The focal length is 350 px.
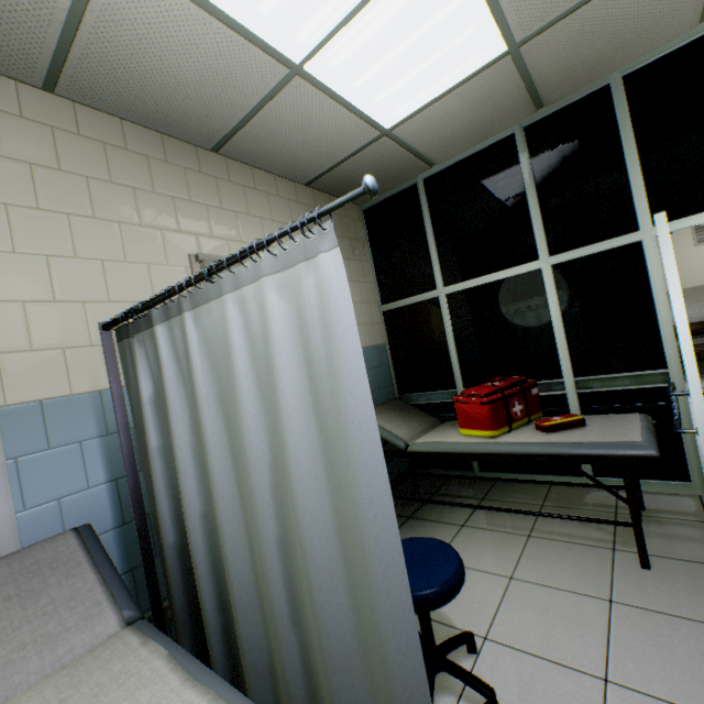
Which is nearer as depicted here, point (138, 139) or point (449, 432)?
point (138, 139)

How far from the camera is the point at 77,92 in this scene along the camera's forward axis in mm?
2002

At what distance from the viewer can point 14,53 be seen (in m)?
1.72

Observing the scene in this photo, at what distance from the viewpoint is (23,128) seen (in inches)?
73.7

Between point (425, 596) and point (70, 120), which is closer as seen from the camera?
point (425, 596)

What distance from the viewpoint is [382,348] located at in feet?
13.7

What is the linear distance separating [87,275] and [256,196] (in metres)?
1.55

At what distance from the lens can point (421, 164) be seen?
3.54 m

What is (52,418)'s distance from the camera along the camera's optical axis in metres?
1.78

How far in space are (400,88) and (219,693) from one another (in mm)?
3202

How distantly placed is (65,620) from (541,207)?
3.97 meters

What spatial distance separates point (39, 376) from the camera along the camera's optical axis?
1.76m

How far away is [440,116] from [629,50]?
4.36 ft

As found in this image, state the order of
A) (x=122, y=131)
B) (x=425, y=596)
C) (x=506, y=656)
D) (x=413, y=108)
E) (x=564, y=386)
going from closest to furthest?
(x=425, y=596), (x=506, y=656), (x=122, y=131), (x=413, y=108), (x=564, y=386)

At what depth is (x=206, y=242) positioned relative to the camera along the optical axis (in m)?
2.60

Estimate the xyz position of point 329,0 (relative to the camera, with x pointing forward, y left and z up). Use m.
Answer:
(1.76, 0.11, 1.76)

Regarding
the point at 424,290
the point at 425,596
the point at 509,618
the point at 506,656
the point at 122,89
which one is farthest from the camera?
the point at 424,290

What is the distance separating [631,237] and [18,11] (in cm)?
389

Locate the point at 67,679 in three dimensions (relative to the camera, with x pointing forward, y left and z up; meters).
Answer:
(1.06, 0.86, -0.98)

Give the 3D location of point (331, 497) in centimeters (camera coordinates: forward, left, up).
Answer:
(99, 6, -41)

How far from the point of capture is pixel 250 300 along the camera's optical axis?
109cm

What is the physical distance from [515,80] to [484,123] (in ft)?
1.53

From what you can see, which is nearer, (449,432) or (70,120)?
(70,120)
